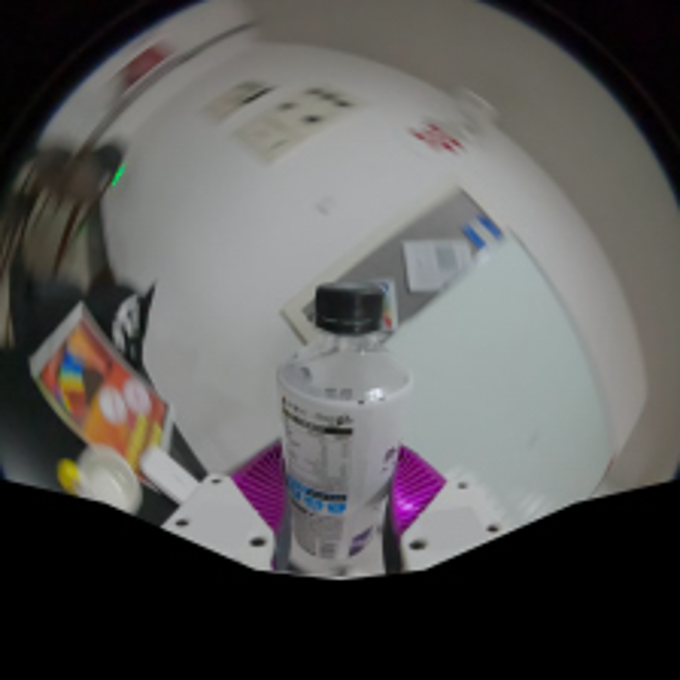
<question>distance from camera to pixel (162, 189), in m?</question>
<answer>1.271 m.</answer>
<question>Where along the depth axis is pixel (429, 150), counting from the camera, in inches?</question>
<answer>42.3 in.</answer>
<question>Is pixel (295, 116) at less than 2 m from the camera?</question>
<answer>Yes.</answer>
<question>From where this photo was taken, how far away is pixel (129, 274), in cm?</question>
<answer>126.6 cm.</answer>
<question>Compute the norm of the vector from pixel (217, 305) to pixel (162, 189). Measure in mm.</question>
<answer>1069 mm.</answer>
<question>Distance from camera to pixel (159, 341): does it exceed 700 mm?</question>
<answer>Yes.</answer>
